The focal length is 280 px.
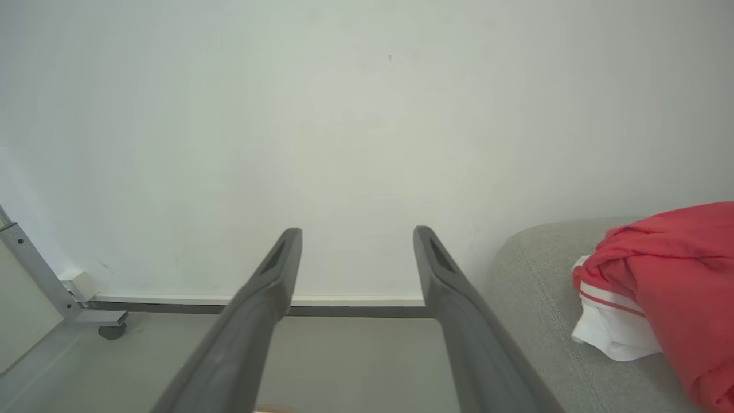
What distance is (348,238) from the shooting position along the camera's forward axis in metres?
0.61

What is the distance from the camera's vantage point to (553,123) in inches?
17.92

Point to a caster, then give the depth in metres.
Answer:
(109, 330), 0.714 metres

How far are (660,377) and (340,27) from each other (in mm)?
539

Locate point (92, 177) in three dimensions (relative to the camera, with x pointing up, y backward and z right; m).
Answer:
(0.064, -0.614, -0.625)

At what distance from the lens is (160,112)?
1.733 feet

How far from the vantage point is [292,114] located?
0.50 m

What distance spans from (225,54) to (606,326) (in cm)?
62.0

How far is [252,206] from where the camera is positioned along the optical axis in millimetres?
602

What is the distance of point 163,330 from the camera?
74.6 centimetres

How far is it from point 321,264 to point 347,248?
81mm

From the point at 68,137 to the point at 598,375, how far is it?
3.130ft

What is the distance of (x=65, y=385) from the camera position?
0.62m

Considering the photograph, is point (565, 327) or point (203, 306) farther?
point (203, 306)

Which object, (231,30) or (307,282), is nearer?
(231,30)

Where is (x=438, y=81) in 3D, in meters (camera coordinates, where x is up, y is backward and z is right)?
(0.198, -0.449, 0.113)

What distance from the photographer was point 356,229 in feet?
1.97

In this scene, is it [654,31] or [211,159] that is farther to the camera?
[211,159]
